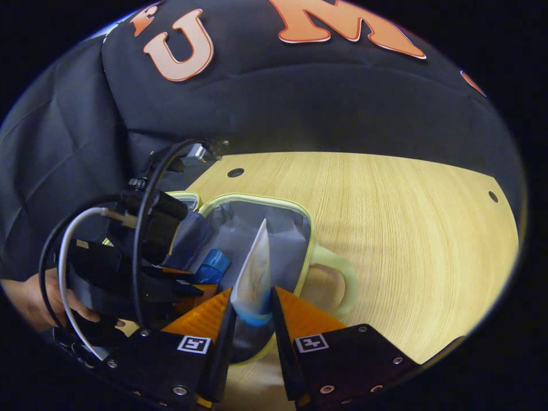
the suitcase at <282, 228> vs pixel <378, 293> nearer camera = pixel <378, 293>
camera range to the wooden table at <397, 228> = 30 centimeters
measured depth of pixel <325, 130> = 46 centimeters
pixel <403, 199> camera depth = 34 centimeters
depth reading for pixel <225, 337> = 7 centimeters
depth to pixel <365, 91> = 32 centimeters
